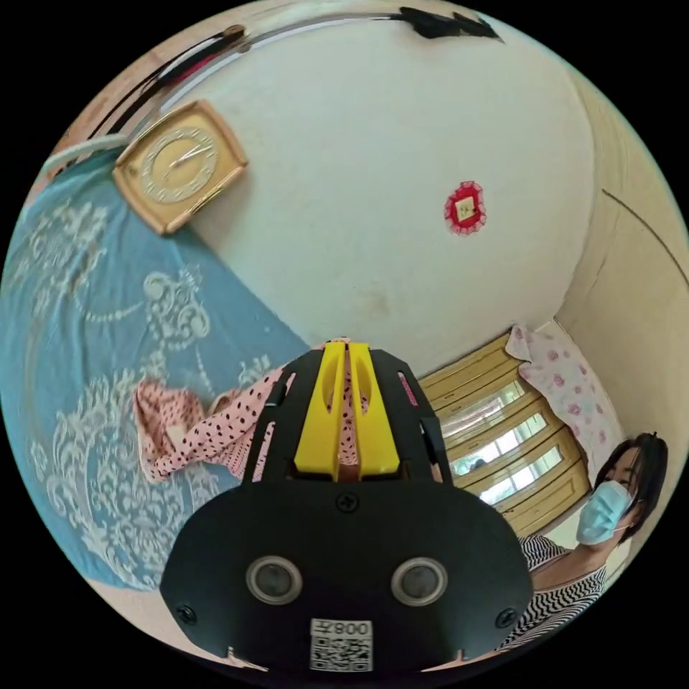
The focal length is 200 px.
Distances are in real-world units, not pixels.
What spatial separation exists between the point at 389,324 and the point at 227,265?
1.066 meters

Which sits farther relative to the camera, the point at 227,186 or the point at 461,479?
the point at 461,479

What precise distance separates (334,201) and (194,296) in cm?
64.8

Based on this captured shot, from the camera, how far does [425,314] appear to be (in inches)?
55.11

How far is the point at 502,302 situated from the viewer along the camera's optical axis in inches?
58.09

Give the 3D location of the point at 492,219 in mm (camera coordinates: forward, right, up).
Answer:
(831, 844, 761)

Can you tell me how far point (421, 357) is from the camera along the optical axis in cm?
188.4

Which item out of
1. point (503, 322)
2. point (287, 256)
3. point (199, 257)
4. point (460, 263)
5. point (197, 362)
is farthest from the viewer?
point (503, 322)

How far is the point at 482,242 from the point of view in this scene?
0.961 metres

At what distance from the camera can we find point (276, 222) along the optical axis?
0.713m

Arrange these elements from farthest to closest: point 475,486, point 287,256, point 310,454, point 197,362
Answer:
point 475,486, point 287,256, point 197,362, point 310,454

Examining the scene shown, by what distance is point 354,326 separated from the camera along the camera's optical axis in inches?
52.20

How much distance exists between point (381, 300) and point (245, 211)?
87.2cm

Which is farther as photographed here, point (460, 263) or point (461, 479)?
point (461, 479)

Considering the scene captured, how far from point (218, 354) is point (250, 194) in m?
0.622

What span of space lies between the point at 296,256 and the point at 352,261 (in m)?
0.279

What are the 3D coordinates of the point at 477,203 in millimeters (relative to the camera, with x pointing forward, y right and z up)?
(756, 691, 778)

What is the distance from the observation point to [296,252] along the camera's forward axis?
33.22 inches

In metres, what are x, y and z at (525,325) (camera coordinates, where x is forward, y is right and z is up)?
(1.880, 2.183, 0.315)

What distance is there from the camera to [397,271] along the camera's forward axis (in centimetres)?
105.3

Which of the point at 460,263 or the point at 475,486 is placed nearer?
the point at 460,263

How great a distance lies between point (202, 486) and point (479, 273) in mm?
1729

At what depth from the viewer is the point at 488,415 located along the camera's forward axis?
166.6 cm
